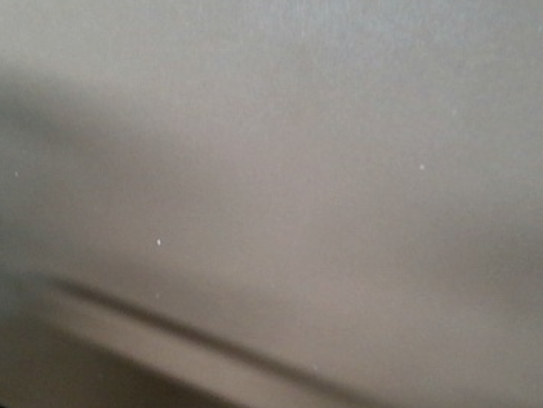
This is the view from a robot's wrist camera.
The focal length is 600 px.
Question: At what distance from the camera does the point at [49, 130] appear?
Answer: 30.2 centimetres

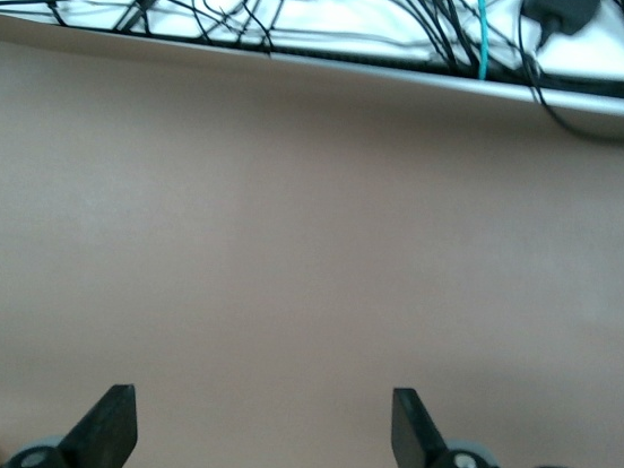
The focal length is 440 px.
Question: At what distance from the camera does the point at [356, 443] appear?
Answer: 54.9 centimetres

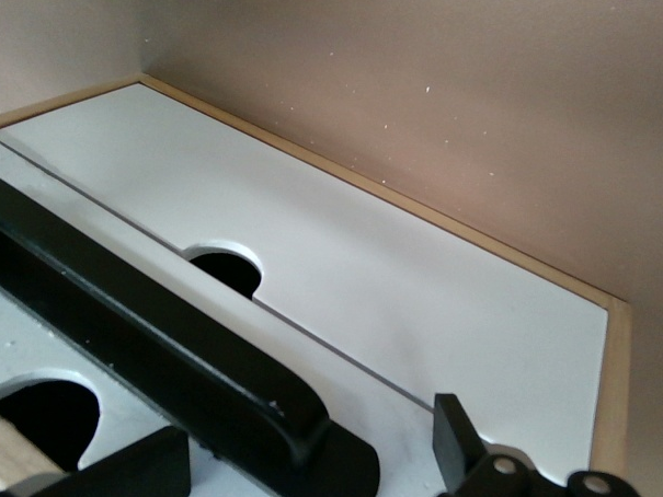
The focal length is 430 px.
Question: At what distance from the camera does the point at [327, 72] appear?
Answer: 22.5 centimetres

